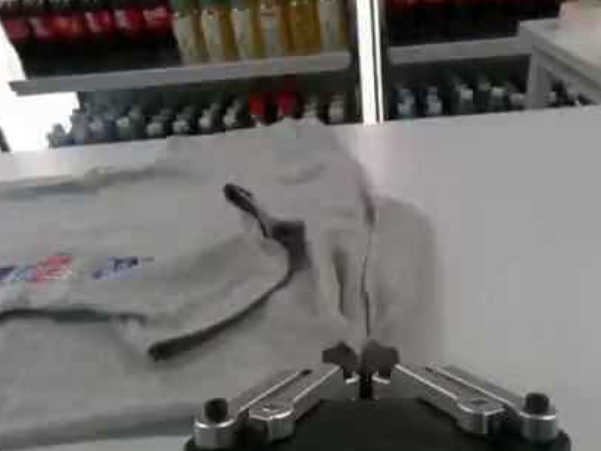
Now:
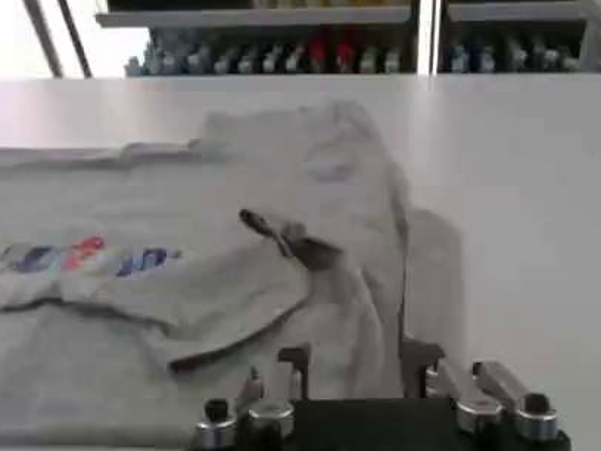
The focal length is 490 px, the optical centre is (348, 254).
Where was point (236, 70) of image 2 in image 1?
[170, 130]
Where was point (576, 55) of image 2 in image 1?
[523, 90]
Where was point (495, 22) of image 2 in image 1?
[437, 63]
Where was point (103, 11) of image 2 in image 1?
[19, 77]
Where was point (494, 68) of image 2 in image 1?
[442, 108]
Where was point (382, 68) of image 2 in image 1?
[326, 117]
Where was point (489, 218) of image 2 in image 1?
[462, 309]
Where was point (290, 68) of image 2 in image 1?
[229, 124]
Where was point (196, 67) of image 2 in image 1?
[127, 129]
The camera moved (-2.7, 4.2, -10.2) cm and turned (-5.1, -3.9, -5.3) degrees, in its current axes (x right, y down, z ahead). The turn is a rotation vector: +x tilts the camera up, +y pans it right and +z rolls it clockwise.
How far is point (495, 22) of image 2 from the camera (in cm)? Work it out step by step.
Match in image 1: (437, 63)
Lens distortion: small
With the camera's turn undone = (437, 63) rotated by (5.1, 3.9, 5.3) degrees = (497, 18)
Parallax in y = 18 - 22 = -4 px, too small to triangulate
Depth: about 141.9 cm
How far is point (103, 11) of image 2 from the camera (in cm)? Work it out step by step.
Match in image 1: (19, 77)
Lens distortion: small
With the camera's turn undone = (19, 77) rotated by (5.1, 3.9, 5.3) degrees = (73, 6)
Parallax in x = 73 - 103 = -30 px
Pixels from centre = 73 - 348 = -275 px
Depth = (focal length * move right - pixels from centre * move ahead) / parallax = (490 * (-2.7) - (-275) * (-10.2)) / (-30) = (-1323 - 2805) / (-30) = -4128 / (-30) = 137.6 cm
